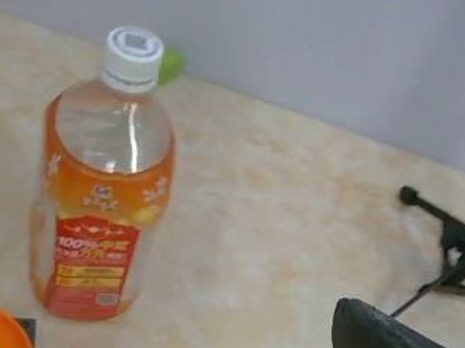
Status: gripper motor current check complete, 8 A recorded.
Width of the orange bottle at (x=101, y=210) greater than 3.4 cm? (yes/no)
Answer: Yes.
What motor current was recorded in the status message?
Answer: 8 A
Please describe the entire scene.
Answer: A clear plastic bottle with a white cap and an orange and red label stands on the left of a beige, marbled surface, with a small green object partly visible behind it. Black objects appear along the right and lower right edges, and part of an orange object is visible in the lower left corner. A plain, pale grey surface forms the background.
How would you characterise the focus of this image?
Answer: The image is somewhat soft and lacks fine detail.
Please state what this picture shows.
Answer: The picture shows a plastic bottle with a white cap and an orange and red label standing on a beige, marbled surface, with black objects at the right.
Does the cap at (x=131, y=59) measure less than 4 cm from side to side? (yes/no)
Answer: Yes.
